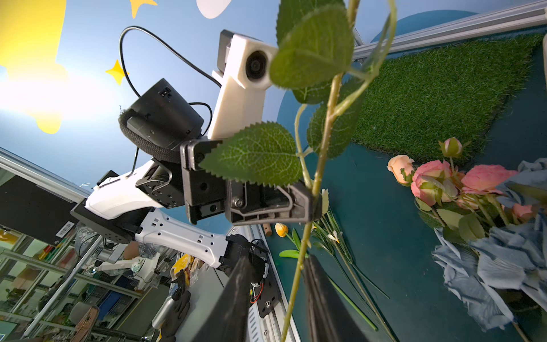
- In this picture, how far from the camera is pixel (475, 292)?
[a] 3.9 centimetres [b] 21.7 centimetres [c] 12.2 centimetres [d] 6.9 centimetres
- [b]
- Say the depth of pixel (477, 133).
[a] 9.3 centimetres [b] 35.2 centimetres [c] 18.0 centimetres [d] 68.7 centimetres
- [b]
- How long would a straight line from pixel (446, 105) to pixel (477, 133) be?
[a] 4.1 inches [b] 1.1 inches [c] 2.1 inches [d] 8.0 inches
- [a]
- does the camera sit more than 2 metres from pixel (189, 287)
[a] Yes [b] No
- [b]
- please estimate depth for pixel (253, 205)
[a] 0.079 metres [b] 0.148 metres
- [b]
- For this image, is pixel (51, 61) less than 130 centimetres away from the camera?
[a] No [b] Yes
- [b]
